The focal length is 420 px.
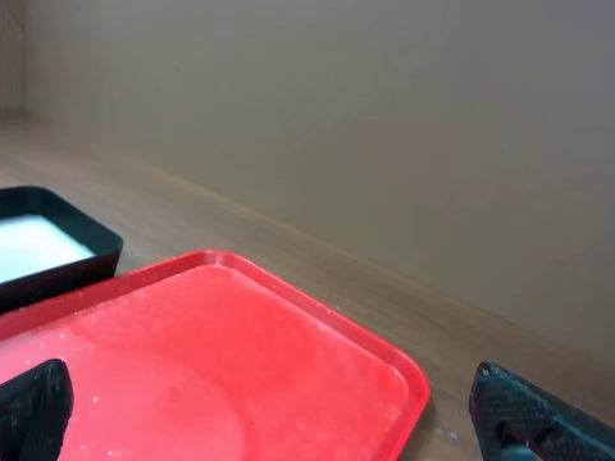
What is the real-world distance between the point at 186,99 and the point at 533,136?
1.778ft

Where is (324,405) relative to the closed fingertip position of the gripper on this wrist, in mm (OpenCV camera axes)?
(22, 112, 256)

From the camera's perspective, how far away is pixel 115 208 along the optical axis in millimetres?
584

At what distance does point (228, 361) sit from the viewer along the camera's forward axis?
0.364 m

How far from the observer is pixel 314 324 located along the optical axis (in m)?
0.451

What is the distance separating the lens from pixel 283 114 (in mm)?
654

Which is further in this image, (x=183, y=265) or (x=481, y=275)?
(x=481, y=275)

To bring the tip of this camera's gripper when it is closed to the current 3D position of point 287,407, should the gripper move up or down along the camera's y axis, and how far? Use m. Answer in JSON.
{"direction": "down", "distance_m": 0.110}

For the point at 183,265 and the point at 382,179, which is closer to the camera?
the point at 183,265

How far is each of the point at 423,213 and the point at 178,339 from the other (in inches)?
15.15

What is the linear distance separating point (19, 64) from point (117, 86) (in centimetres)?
31.5

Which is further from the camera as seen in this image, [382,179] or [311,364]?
[382,179]

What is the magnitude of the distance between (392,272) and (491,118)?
0.247 metres

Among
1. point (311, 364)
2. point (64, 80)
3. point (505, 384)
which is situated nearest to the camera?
point (505, 384)

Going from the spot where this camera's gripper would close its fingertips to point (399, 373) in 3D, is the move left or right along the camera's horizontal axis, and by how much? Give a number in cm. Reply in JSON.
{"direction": "right", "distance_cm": 9.7}

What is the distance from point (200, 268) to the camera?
0.491 m

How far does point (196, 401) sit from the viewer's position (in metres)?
0.315

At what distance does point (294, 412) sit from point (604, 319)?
0.435m

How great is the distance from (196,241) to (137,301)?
0.544 feet

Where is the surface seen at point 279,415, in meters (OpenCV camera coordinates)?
(-0.023, 0.146, 0.328)

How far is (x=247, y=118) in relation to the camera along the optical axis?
682mm

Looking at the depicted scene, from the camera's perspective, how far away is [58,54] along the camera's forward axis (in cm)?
83.3

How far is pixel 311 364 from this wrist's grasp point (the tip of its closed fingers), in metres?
0.312

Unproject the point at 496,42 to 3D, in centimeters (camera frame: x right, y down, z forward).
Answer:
(22.5, -22.5, 51.6)

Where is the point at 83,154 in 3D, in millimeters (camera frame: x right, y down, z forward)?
(-424, -145, 750)

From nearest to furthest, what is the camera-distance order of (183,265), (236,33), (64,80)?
(183,265)
(236,33)
(64,80)

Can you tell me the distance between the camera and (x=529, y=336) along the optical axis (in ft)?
1.872
